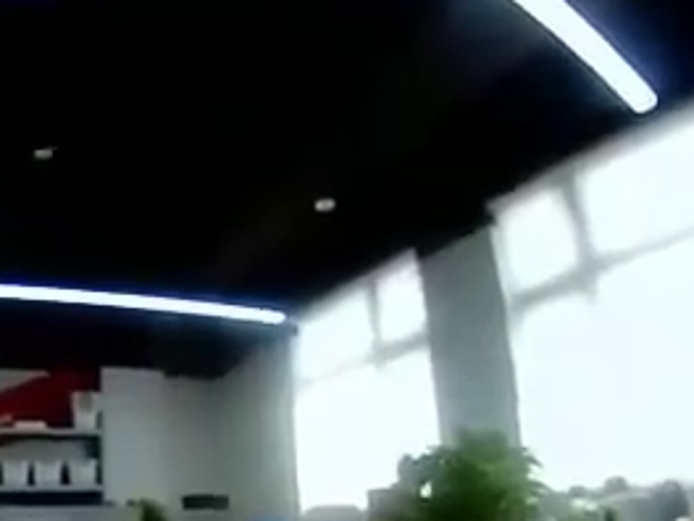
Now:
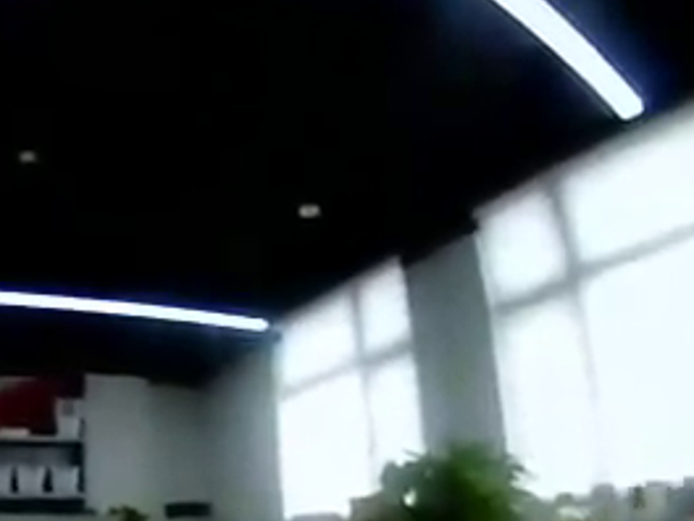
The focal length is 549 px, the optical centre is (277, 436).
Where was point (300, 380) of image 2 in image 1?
[317, 372]
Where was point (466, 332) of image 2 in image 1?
[482, 325]
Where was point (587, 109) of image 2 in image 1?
[600, 102]
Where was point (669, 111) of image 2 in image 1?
[682, 104]
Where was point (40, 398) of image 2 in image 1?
[57, 392]
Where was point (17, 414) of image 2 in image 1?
[34, 407]
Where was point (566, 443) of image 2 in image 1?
[578, 435]
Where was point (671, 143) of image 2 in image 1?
[685, 136]
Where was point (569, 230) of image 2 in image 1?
[583, 223]
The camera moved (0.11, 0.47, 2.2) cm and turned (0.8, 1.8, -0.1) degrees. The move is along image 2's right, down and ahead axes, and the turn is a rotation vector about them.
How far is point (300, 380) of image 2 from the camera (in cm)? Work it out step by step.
Match in image 1: (317, 372)
Lens distortion: small
With the camera's turn undone = (317, 372) rotated by (-0.8, -1.8, 0.1) degrees = (300, 380)
Disparity in x = 300 - 300 = 0 px, too small to triangulate
Depth by eye: about 472.3 cm
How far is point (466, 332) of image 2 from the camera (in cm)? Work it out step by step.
Match in image 1: (482, 325)
Lens distortion: too large to triangulate
Depth by eye: about 317.9 cm
